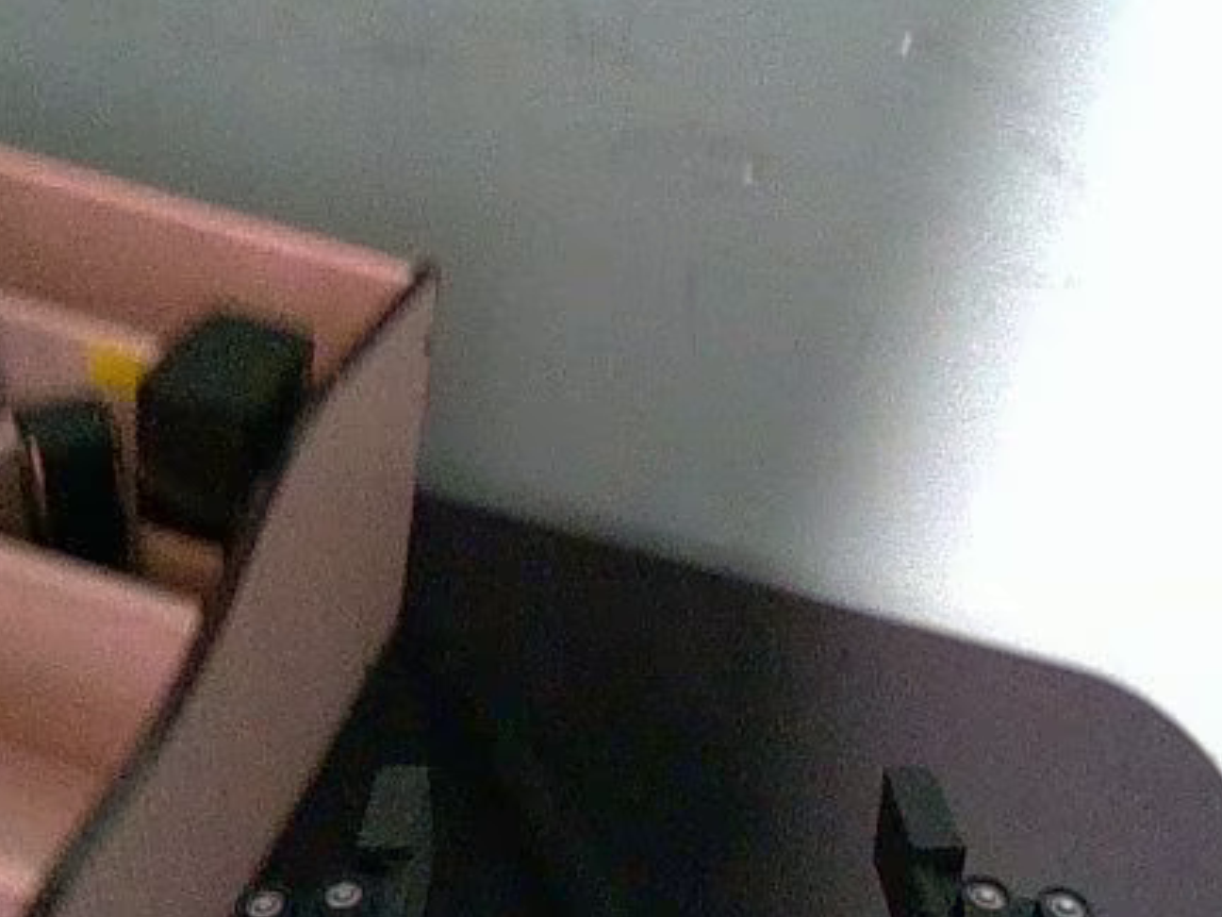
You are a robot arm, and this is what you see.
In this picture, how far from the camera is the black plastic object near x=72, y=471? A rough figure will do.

25cm

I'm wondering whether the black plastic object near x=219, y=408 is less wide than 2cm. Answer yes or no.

no

